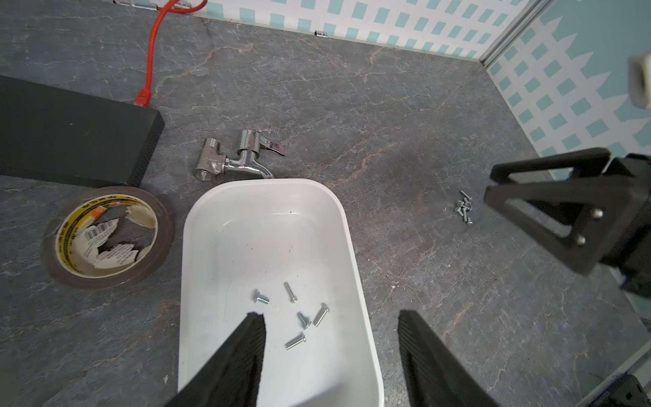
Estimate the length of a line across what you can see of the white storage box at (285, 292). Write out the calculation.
True size ≈ 16.4 cm
Edge pixels: (180, 292), (362, 292)
Size in pixels = 362 - 180 = 182 px
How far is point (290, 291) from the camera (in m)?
0.270
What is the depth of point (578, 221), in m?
0.160
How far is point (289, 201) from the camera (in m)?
0.291
